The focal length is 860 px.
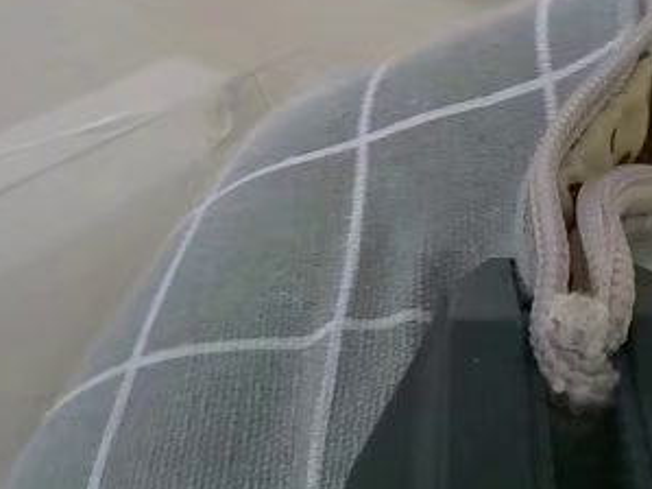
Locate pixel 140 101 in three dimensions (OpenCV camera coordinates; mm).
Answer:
(-58, -46, 285)

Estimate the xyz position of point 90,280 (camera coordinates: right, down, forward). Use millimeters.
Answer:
(-53, 8, 206)

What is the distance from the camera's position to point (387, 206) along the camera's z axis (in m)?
0.140

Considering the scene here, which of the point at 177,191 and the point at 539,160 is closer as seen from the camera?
the point at 539,160

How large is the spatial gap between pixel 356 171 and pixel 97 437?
59 millimetres

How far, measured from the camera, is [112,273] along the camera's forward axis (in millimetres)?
207

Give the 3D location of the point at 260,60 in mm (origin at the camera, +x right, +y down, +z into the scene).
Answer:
(-23, -67, 318)

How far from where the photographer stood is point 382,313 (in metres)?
0.122

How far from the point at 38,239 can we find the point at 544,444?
0.179 meters

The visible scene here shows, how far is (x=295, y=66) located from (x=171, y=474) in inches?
8.54

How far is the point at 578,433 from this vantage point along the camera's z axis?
6.9 centimetres

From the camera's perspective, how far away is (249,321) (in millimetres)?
133

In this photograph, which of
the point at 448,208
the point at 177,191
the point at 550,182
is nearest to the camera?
the point at 550,182

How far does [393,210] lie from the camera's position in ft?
0.454

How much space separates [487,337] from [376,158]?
0.268 ft

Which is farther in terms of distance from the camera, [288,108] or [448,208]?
[288,108]

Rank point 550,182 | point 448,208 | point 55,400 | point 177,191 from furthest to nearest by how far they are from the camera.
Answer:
point 177,191 → point 55,400 → point 448,208 → point 550,182

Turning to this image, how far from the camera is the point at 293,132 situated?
167 millimetres

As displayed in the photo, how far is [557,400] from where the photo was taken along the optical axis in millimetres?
69

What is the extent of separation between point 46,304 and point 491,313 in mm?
144

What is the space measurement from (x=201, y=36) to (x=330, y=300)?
9.09 inches

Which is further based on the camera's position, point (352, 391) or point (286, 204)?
point (286, 204)

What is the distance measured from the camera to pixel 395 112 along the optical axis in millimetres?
158
